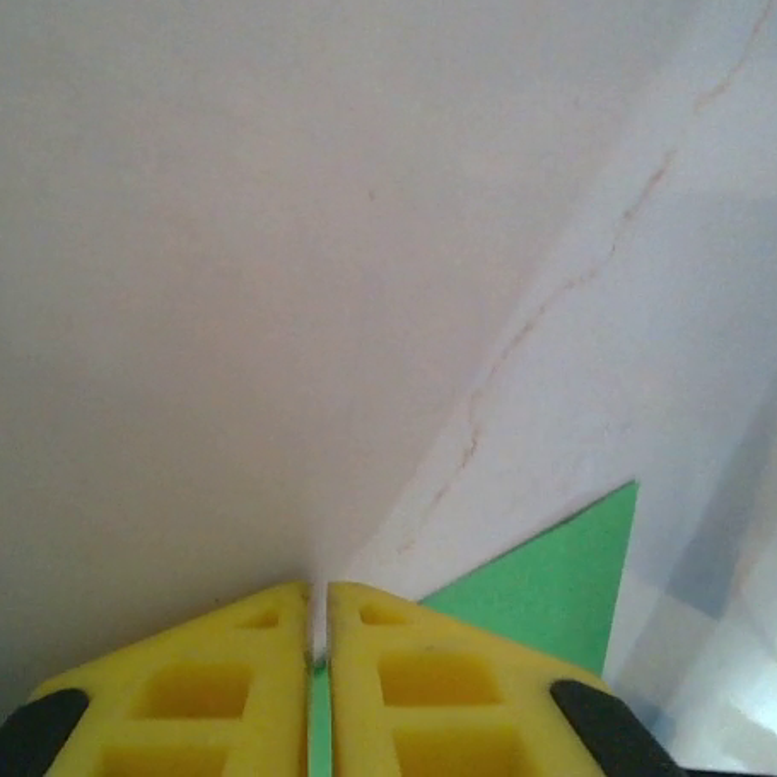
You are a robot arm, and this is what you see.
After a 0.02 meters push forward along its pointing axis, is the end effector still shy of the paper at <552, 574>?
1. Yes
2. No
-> 1. Yes
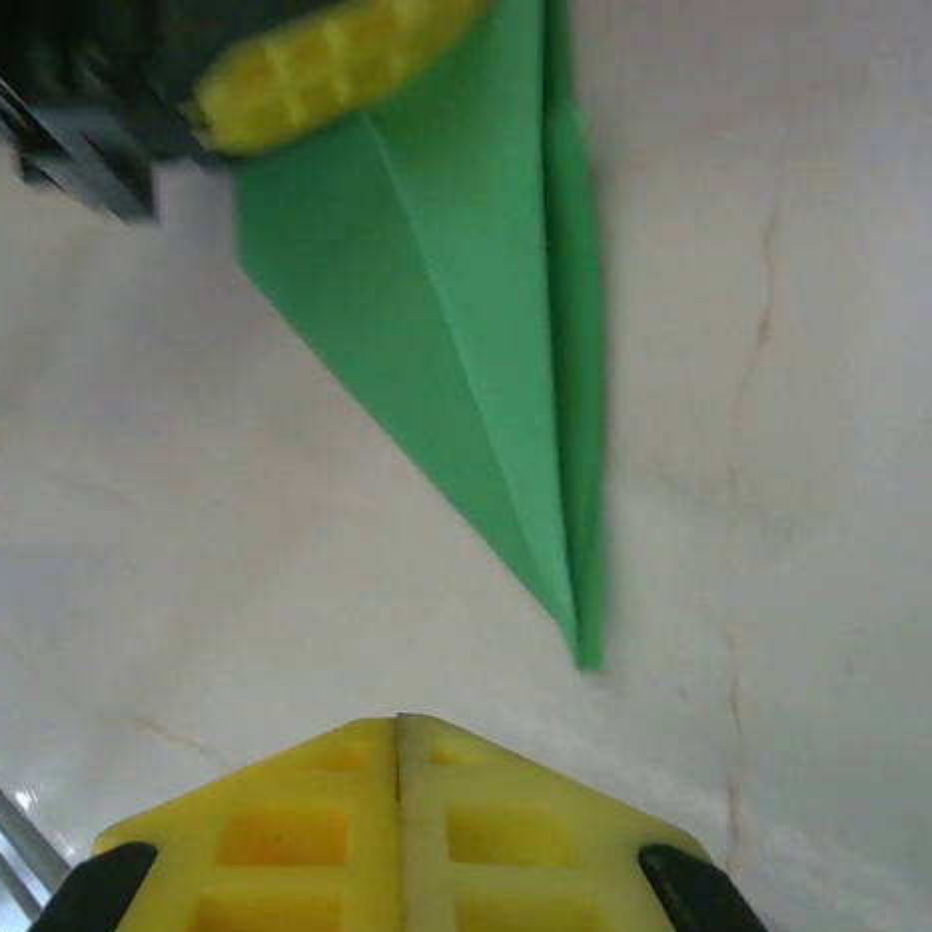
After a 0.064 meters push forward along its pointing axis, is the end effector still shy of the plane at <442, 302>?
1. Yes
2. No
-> 1. Yes
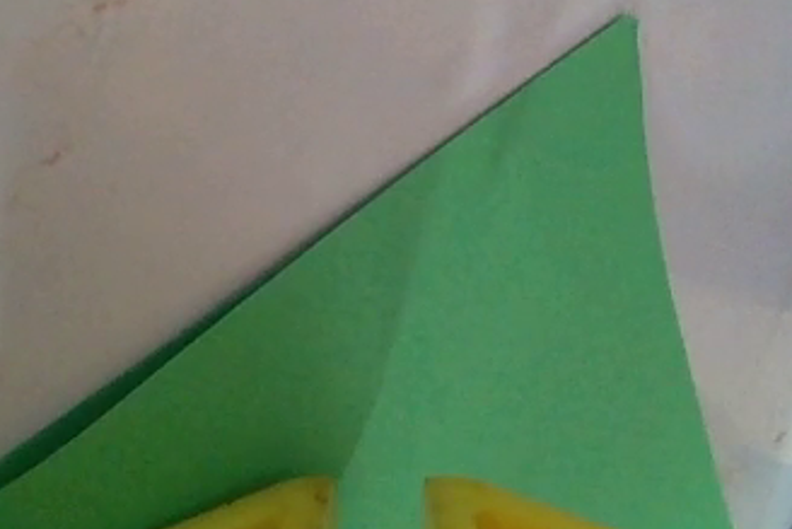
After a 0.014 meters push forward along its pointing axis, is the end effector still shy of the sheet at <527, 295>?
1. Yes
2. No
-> 1. Yes
